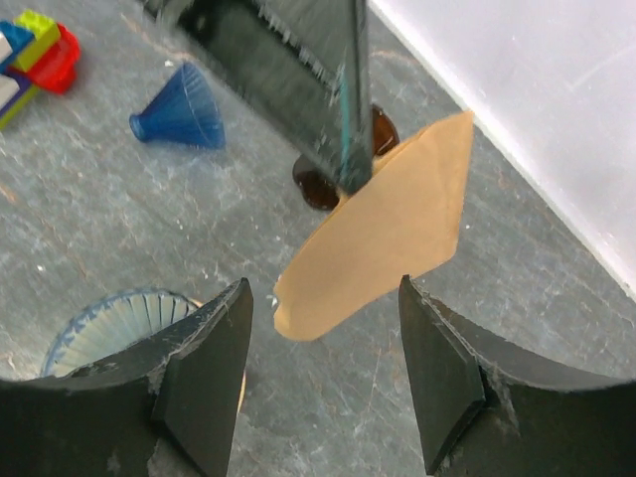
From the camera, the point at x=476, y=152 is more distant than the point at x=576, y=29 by 10.5 centimeters.
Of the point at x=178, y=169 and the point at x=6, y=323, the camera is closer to the point at x=6, y=323.
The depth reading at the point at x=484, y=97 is 58.7 centimeters.
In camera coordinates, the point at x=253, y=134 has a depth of 51.5 centimeters.
